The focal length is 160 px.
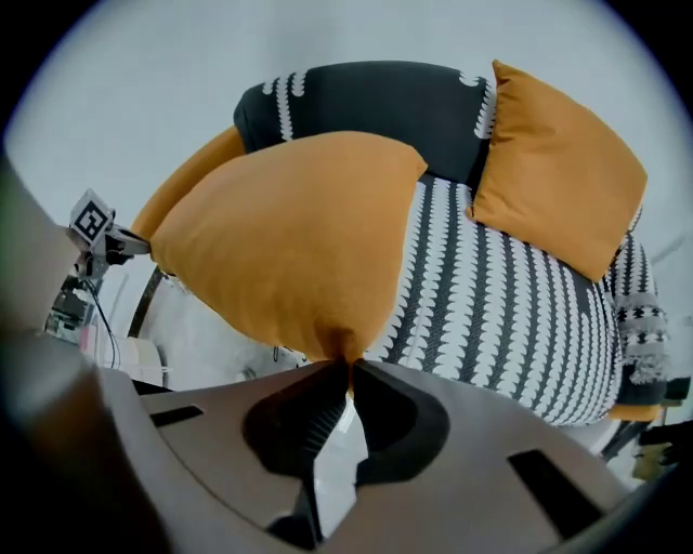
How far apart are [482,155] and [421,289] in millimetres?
398

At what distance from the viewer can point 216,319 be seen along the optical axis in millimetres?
655

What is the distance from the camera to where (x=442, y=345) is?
0.221 metres

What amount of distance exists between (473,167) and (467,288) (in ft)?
1.138

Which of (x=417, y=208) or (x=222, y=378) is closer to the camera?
(x=417, y=208)

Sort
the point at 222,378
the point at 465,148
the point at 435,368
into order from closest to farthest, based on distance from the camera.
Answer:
the point at 435,368
the point at 465,148
the point at 222,378

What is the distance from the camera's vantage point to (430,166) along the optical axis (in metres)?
0.379

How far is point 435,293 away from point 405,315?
66 mm

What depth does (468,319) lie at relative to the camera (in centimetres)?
22.7

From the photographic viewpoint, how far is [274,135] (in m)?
0.443

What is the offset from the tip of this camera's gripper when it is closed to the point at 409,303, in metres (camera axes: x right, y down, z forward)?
(0.106, -0.011, 0.151)

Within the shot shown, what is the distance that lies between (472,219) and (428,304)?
23.4 centimetres

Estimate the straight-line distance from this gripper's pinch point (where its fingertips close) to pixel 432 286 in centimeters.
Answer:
22.2

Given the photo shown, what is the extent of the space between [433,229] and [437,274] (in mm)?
106

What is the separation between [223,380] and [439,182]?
1100 millimetres

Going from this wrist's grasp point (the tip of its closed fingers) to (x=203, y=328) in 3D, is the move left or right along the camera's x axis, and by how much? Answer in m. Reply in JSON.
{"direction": "left", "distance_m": 0.736}

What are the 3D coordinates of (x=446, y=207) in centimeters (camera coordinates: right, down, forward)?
(23.4, -17.0, 34.2)

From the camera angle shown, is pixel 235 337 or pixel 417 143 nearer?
pixel 417 143

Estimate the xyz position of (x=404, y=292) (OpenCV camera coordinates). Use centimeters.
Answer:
(9.2, 2.5, 26.6)

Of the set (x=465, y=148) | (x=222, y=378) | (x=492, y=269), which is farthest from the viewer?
(x=222, y=378)

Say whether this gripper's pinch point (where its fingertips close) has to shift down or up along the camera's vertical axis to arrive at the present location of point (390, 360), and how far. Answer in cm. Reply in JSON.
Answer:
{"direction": "down", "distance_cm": 7.2}

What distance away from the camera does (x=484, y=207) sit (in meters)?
0.264

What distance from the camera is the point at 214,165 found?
41.7 centimetres

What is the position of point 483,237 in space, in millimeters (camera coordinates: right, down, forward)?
(283, -85, 283)

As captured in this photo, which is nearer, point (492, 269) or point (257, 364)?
point (492, 269)

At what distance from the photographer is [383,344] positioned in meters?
0.238

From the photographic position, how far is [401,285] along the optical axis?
0.272 meters
